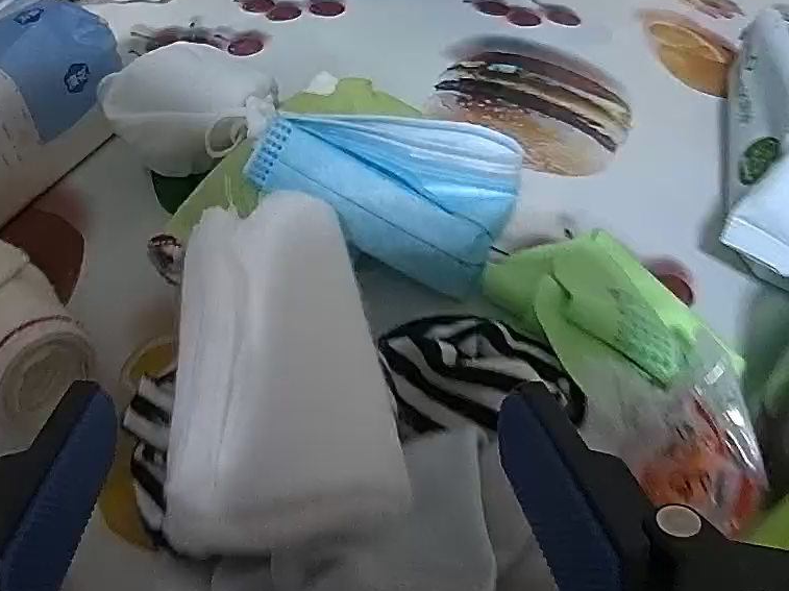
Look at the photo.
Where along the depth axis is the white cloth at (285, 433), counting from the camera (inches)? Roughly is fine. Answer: Roughly 5 in.
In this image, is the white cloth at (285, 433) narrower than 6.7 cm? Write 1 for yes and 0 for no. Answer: 1
